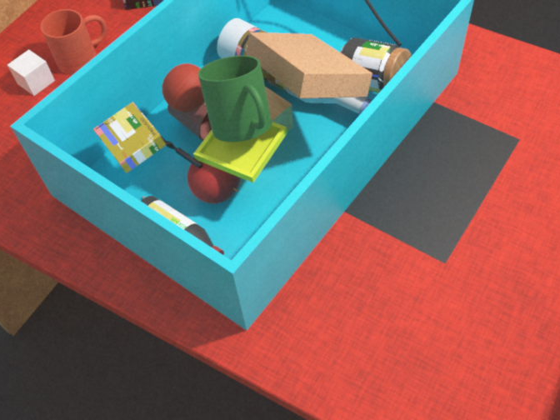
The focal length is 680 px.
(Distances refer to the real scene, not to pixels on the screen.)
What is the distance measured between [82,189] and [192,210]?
178mm

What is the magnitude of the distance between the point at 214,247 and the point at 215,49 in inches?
17.39

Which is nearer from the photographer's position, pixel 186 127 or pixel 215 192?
pixel 215 192

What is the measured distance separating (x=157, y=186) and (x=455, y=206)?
471mm

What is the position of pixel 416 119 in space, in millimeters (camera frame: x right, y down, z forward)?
(227, -151, 1123)

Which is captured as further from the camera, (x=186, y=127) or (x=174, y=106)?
(x=186, y=127)

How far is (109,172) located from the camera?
1110 mm

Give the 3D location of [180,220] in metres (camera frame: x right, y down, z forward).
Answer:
(-0.144, 0.015, 0.986)

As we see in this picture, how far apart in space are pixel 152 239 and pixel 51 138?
0.24 meters

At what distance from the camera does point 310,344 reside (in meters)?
0.93

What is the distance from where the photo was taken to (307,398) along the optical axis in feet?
2.92

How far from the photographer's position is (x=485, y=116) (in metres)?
1.14

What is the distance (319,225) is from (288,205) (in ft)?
0.45

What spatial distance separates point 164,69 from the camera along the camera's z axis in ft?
3.77

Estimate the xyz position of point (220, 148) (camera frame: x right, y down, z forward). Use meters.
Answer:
(-0.089, -0.091, 1.014)

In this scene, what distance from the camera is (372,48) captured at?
106.3 centimetres

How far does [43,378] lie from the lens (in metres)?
1.68

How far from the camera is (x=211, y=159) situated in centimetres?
99.1

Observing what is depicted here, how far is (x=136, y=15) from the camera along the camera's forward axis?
1.32m

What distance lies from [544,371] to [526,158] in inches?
14.07
